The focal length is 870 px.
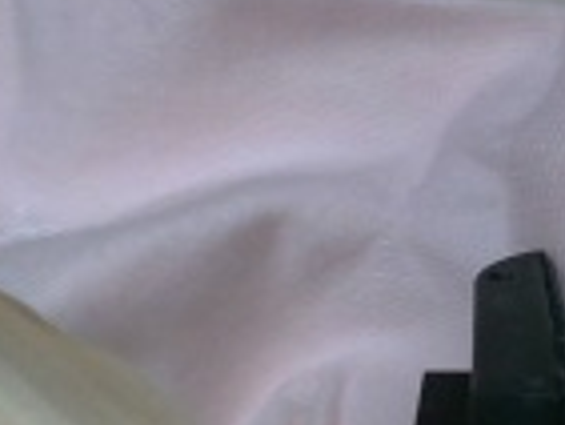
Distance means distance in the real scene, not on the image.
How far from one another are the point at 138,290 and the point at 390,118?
0.04m

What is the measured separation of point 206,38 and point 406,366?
0.194 ft

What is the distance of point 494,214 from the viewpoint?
109 mm

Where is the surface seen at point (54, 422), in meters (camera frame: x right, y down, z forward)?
(-0.036, 0.035, 0.153)

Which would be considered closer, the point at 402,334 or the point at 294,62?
the point at 402,334

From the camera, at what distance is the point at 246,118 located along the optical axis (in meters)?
0.14

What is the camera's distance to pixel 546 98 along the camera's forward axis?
114 millimetres

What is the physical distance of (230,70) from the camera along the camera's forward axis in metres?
0.14

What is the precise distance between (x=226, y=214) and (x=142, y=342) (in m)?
0.02

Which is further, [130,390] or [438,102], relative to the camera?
[130,390]

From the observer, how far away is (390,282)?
0.369ft

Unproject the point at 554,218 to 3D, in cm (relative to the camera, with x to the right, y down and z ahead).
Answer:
(3.4, 0.1, 10.5)

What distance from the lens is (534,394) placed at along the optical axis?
0.07 m

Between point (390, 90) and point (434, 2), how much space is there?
1.4 cm

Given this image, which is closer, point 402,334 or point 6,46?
point 402,334

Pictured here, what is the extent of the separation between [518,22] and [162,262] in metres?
0.06

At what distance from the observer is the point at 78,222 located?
149 millimetres

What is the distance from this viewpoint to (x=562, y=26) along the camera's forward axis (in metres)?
0.12

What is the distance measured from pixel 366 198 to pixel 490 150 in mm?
18

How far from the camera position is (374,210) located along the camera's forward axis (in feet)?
0.39

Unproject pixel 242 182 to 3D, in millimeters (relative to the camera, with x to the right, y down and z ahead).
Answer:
(-5, -4, 133)
